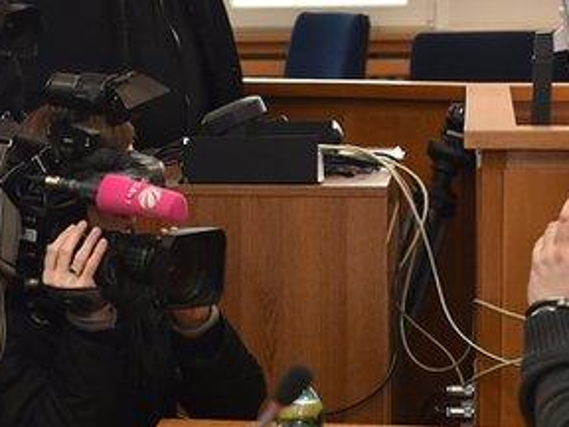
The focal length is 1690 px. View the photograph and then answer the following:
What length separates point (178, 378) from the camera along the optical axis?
2428mm

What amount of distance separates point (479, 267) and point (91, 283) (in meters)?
0.67

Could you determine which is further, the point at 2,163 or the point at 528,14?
the point at 528,14

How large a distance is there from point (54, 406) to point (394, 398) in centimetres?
71

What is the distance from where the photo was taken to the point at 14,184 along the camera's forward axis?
85.8 inches

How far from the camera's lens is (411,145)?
3887mm

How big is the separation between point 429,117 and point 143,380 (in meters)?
1.64

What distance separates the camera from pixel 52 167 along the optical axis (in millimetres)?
2200

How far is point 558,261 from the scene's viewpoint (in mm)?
2096

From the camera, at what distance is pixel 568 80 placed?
4.58 m

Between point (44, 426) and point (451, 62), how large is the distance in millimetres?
3112

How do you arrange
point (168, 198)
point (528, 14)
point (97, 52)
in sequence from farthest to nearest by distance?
point (528, 14)
point (97, 52)
point (168, 198)

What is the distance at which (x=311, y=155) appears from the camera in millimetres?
2650

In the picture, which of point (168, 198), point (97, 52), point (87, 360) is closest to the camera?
point (168, 198)

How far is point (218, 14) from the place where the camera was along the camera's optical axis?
3266 millimetres

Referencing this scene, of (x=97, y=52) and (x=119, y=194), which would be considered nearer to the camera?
(x=119, y=194)

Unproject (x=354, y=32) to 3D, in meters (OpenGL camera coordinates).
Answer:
(0.23, 0.59, -5.53)

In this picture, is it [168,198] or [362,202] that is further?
[362,202]

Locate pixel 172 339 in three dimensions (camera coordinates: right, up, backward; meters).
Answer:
(-0.16, -0.18, -2.39)

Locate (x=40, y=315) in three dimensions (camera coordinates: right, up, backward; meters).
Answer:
(-0.34, -0.14, -2.33)

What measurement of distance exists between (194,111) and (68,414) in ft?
3.34

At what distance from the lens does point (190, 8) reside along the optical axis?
324cm

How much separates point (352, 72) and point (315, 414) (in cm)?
361
